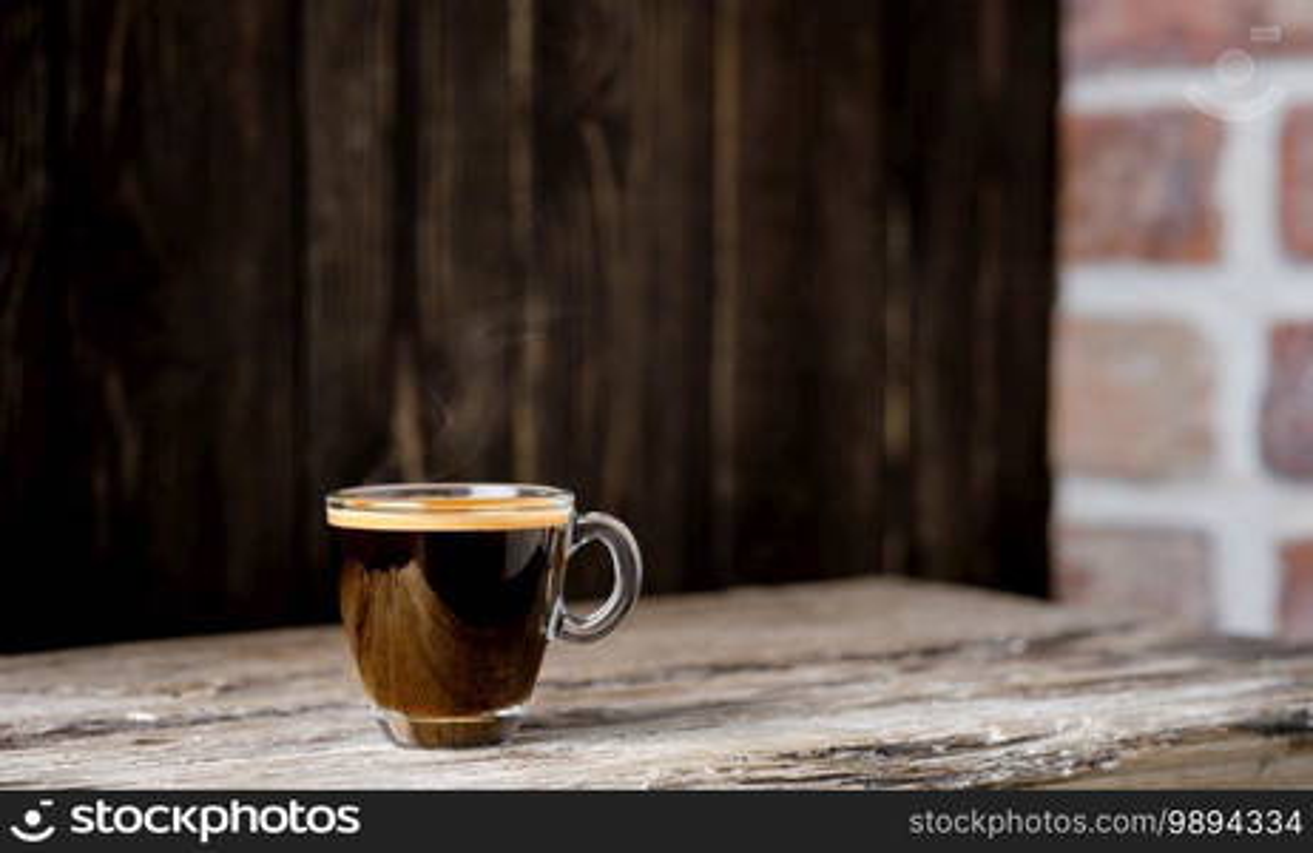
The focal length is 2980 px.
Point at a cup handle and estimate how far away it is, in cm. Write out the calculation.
Position in the image: (618, 592)
Edge pixels: (586, 641), (618, 518)
Size in pixels = √((618 - 586)² + (641 - 518)²) = 127 px
Real size ≈ 3.3 cm
Distance = focal length × real size / size in pixels = 2980 × 3.3 / 127 = 77.4 cm
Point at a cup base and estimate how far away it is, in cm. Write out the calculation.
Position in the image: (450, 729)
Edge pixels: (385, 732), (518, 726)
Size in pixels = √((518 - 385)² + (732 - 726)²) = 133 px
Real size ≈ 3.3 cm
Distance = focal length × real size / size in pixels = 2980 × 3.3 / 133 = 73.9 cm
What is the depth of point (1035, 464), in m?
1.094
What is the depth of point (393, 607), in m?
0.736
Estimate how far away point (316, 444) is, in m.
0.932
